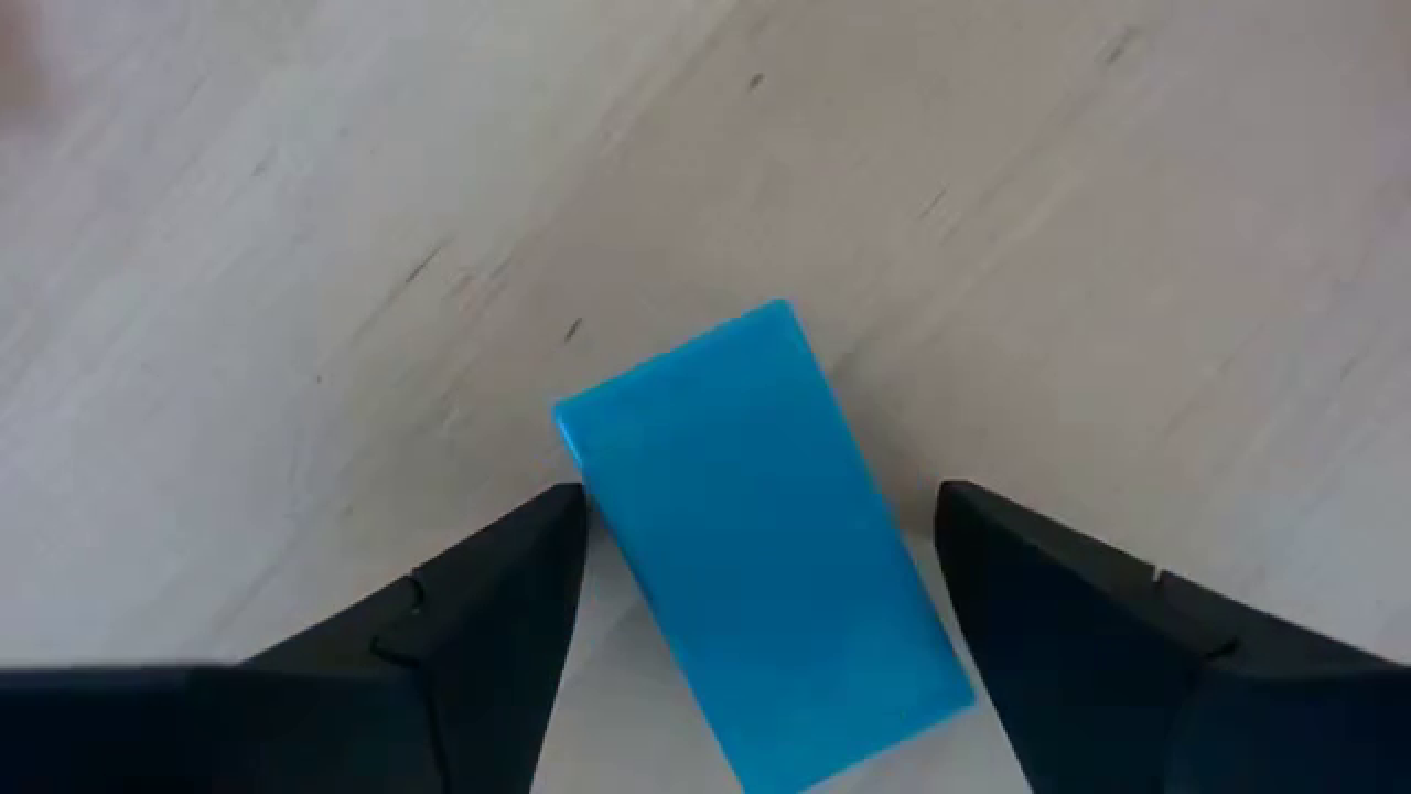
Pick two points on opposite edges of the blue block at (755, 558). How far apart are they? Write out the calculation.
Actual span ≈ 3.2 cm
Edge pixels: (650, 610), (880, 498)
Span in the image = √((880 − 650)² + (610 − 498)²) = 256 px
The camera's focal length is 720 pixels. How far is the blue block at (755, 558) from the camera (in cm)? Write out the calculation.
Depth = focal length × actual span / span in the image = 720 × 3.2 / 256 = 9.0 cm
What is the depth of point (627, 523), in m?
0.088
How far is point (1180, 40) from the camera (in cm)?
10.5
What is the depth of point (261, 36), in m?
0.102
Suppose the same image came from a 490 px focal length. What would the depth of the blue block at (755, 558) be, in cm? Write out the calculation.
Depth = focal length × actual span / span in the image = 490 × 3.2 / 256 = 6.1 cm
